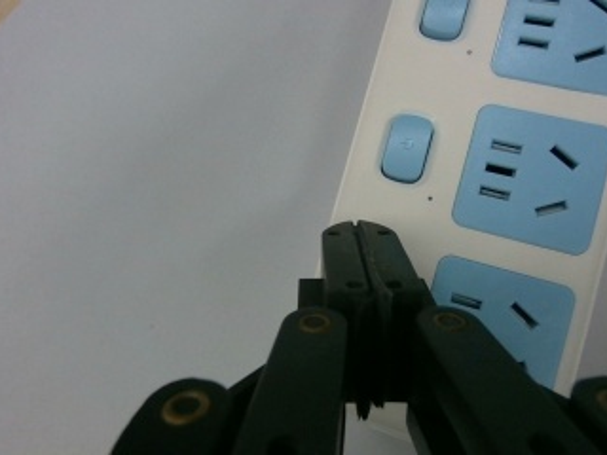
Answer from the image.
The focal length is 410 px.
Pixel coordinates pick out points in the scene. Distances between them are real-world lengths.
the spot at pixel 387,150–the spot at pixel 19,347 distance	0.166 m.
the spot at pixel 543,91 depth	0.107 m.
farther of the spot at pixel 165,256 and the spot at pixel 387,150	The spot at pixel 165,256.
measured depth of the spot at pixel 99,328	0.164 m.
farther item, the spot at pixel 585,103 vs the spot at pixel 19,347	The spot at pixel 19,347.
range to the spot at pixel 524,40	0.109 m.
